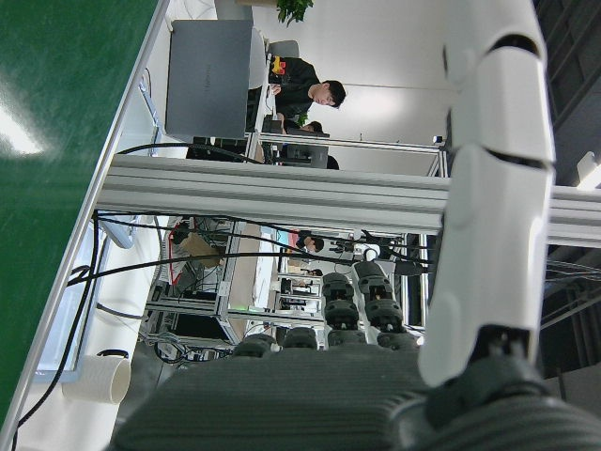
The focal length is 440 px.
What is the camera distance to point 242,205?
1.569 ft

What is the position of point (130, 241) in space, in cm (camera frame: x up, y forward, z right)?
(-2.5, 81.9, -32.3)

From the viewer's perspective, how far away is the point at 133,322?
3.599ft

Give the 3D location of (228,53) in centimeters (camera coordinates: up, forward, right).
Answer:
(46.9, 116.2, -19.5)

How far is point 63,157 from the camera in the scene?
0.950ft

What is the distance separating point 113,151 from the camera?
36.0 cm

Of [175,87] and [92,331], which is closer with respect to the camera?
[92,331]

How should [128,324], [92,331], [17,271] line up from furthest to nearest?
[128,324] > [92,331] > [17,271]

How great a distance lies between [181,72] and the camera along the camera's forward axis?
1.200 meters

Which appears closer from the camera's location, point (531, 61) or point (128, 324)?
point (531, 61)

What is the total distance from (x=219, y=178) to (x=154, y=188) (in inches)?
2.81

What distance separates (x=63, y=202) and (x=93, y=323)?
2.255 feet

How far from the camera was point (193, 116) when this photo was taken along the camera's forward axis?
1211 mm

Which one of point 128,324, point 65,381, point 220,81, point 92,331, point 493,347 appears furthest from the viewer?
point 220,81

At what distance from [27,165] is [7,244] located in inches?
1.88

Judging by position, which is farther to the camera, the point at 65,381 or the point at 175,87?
the point at 175,87

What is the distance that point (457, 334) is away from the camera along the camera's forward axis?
6.9 centimetres

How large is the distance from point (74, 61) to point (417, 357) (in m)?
0.307

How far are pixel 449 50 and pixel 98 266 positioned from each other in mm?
876

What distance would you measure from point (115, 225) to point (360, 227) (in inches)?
18.73

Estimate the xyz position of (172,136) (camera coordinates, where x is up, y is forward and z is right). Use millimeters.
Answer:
(262, 1240, -369)

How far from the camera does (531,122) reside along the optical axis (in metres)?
0.072

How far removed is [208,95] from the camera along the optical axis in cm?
119.1
